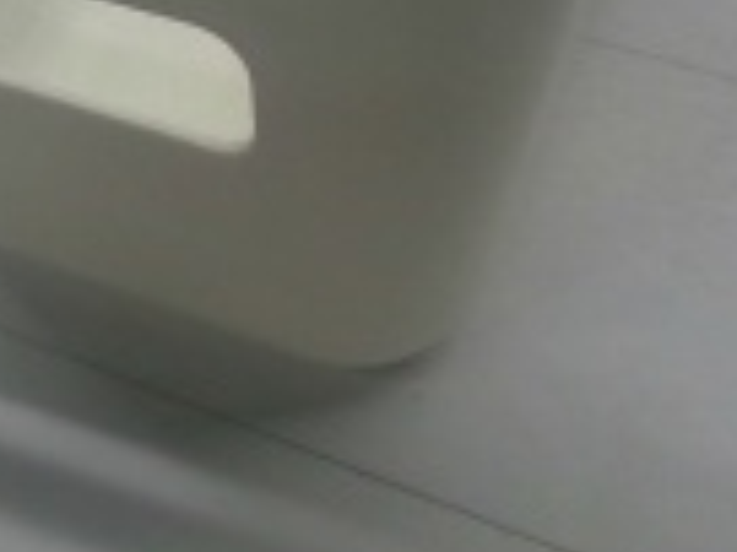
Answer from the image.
Are the camera and the surface at column 587, row 105 separated by more than 40 cm? no
Quick one: depth of the surface at column 376, row 138? [cm] 13
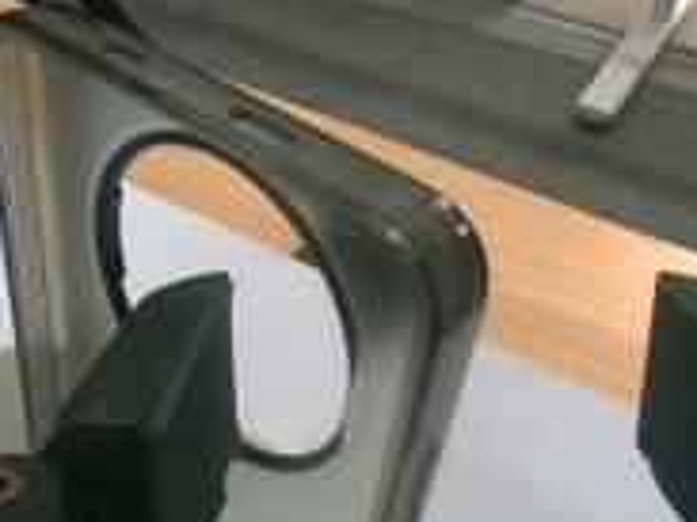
Are the camera and the surface at column 420, row 47 separated by more than 90 cm? yes
Quick one: depth of the surface at column 24, row 348? [cm] 14
